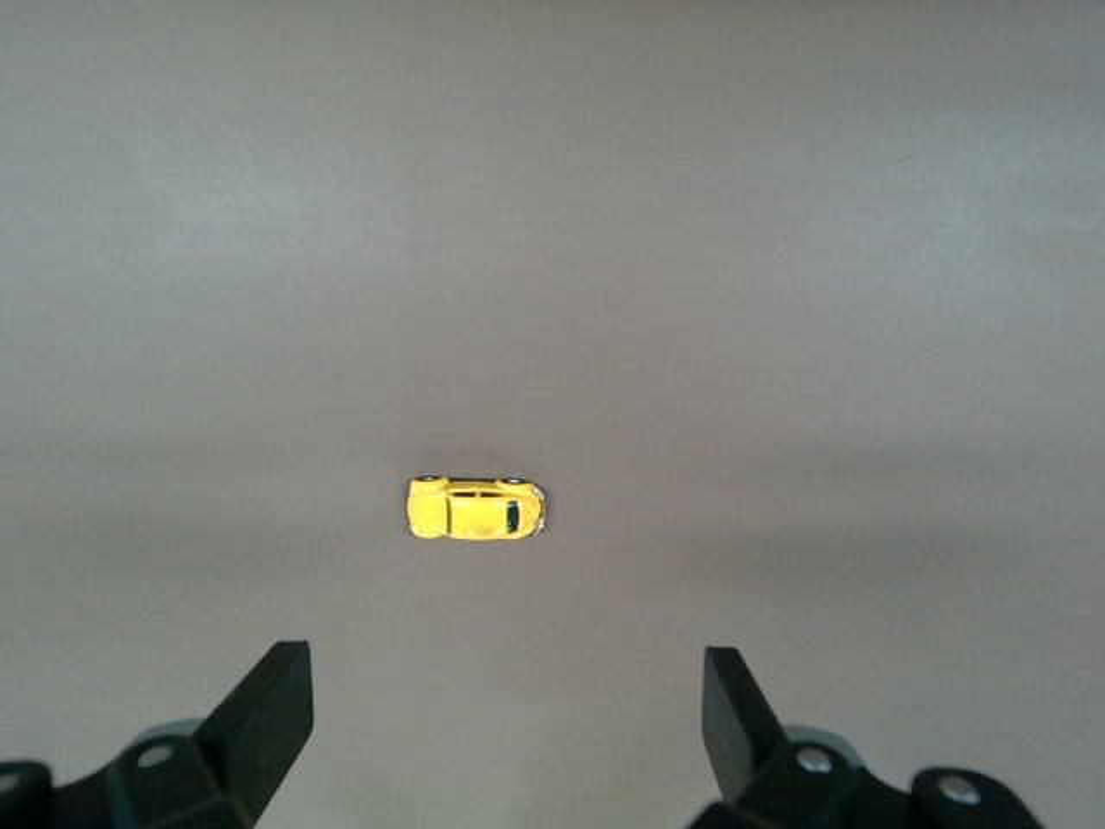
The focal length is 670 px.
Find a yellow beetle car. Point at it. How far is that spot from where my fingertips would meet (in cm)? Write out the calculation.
Where the fingertips would meet: at (512, 660), depth ≈ 16.4 cm
Yellow beetle car: at (473, 508), depth ≈ 51.4 cm
Forward = object depth - fingertip depth = 51.4 - 16.4 = 35.0 cm
Right of the fingertips ≈ -5.3 cm
Down from the fingertips ≈ 1.0 cm
Distance = √(forward² + right² + down²) = √(35.0² + (-5.3)² + 1.0²) = 35.4 cm
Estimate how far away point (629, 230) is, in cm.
50.7
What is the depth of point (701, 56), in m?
0.48
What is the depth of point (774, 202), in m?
0.50
